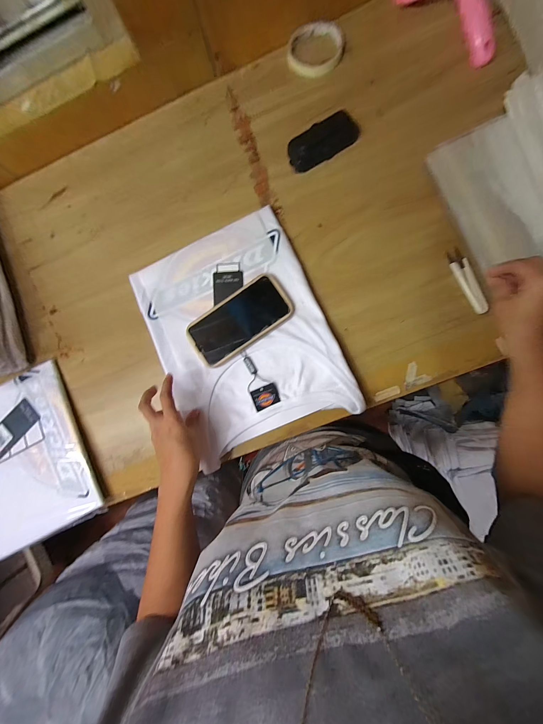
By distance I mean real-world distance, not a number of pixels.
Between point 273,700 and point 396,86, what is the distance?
703 millimetres

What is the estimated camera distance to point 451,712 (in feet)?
0.40

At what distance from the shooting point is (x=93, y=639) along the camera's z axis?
0.49 meters

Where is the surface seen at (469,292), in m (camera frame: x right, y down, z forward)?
(0.285, -0.100, 0.377)

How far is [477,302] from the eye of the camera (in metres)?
0.37

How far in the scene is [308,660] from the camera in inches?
5.78

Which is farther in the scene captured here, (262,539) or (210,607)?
(262,539)

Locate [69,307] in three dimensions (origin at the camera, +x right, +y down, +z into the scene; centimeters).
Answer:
(-35.5, -9.6, 46.2)

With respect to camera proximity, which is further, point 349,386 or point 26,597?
point 26,597

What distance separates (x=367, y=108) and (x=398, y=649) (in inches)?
24.81

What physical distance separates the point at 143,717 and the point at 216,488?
34.92 inches

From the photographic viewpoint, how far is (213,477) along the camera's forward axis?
3.350ft

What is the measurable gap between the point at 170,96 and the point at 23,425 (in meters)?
0.61

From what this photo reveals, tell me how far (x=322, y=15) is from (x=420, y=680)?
79.5 centimetres

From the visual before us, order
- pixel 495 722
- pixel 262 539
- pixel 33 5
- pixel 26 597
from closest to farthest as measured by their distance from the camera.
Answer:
1. pixel 495 722
2. pixel 262 539
3. pixel 33 5
4. pixel 26 597

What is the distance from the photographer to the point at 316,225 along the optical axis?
41.7cm

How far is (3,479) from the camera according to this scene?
43.4cm

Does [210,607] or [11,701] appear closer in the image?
[210,607]

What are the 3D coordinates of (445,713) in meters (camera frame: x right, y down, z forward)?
(0.081, 0.163, 0.122)

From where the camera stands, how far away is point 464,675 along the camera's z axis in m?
0.13

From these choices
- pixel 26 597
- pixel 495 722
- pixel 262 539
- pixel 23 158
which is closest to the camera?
pixel 495 722

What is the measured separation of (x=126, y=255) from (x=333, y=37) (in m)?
0.49

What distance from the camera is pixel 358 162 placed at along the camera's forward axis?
0.41m
